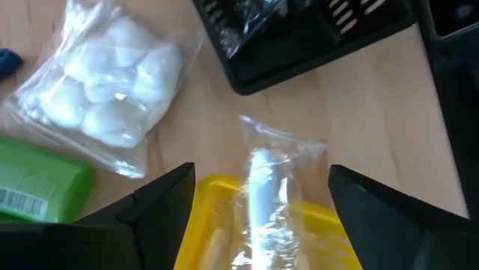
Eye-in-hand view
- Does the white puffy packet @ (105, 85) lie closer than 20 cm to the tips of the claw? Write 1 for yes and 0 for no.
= 1
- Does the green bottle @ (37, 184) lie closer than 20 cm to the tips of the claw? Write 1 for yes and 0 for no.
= 1
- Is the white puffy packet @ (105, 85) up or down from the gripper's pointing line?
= up
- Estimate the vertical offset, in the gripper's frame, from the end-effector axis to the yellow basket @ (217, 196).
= down 3.2 cm
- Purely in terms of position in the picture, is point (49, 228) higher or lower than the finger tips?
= lower
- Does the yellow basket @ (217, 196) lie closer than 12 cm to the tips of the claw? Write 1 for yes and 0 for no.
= 1
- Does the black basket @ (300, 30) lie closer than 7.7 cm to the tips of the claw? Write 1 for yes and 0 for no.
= 0
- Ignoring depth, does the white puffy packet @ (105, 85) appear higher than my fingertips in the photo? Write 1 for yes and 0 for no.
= 1
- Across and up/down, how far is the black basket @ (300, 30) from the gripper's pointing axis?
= right 2.9 cm, up 6.7 cm
